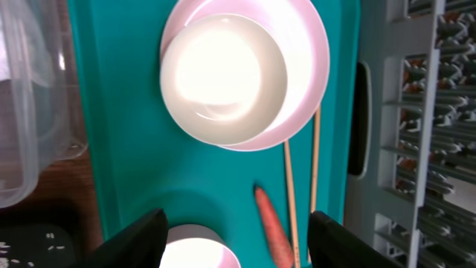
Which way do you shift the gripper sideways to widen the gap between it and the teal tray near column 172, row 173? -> right
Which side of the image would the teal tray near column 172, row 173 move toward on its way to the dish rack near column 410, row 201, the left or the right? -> right
